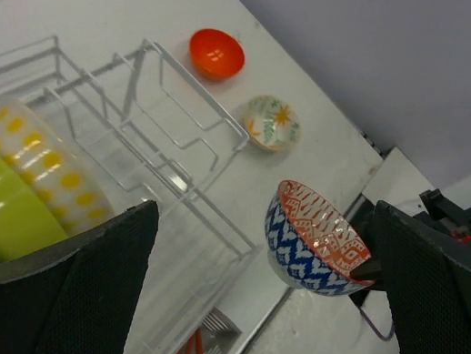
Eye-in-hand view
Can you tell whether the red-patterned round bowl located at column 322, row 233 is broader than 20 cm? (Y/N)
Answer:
N
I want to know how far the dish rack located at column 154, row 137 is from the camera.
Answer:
61.7 cm
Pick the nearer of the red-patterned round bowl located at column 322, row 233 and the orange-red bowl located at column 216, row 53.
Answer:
the red-patterned round bowl
